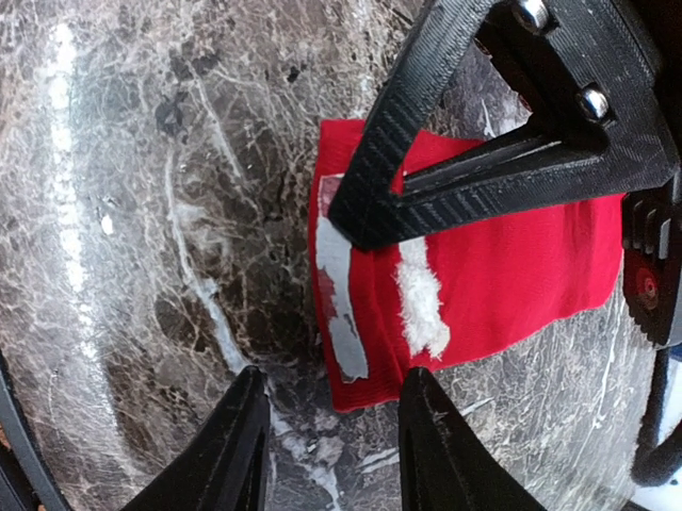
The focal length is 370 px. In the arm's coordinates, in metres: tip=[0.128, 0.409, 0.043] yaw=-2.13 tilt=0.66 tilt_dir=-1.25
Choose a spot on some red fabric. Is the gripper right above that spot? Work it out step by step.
Red fabric: at (517, 272)
Where the gripper would land: (289, 344)
Offset right in the image ≈ 0.098 m
Offset up in the image ≈ 0.017 m
Image right, in the arm's axes = (cos(yaw), sin(yaw)) = (cos(-2.13), sin(-2.13)) = (-0.531, -0.848)
Image up, in the arm's axes = (-sin(yaw), cos(yaw)) = (0.848, -0.531)
Move = offset right · image right + offset up · image up = 0.098 · (-0.531, -0.848) + 0.017 · (0.848, -0.531) = (-0.038, -0.092) m
Goal = tip + move = (0.128, 0.409) + (-0.038, -0.092) = (0.090, 0.317) m
Length of the move = √((-0.038)² + (-0.092)²) = 0.100 m
Lined up (within 0.02 m)? 0.100 ≥ 0.02, so no
